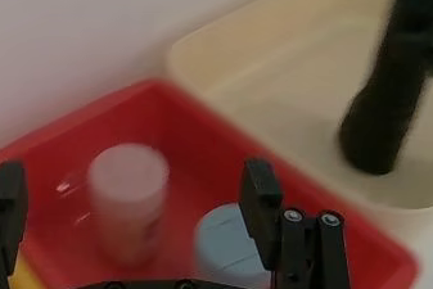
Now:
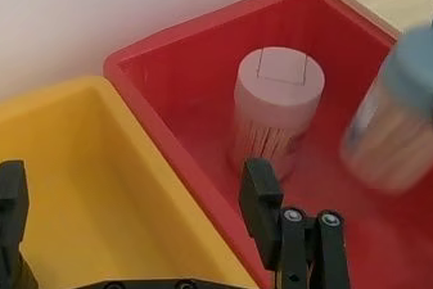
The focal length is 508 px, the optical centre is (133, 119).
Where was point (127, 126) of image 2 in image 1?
out of view
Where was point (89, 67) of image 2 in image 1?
out of view
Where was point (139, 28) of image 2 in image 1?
out of view
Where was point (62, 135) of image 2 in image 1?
out of view
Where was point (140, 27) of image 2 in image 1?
out of view
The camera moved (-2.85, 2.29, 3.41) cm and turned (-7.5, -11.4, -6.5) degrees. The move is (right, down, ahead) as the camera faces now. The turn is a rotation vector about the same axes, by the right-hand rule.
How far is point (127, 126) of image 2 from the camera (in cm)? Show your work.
Same point in image 1: out of view, so can't triangulate
Depth ≈ 28.9 cm
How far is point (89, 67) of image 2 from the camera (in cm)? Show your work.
Same point in image 1: out of view, so can't triangulate
Depth ≈ 37.1 cm
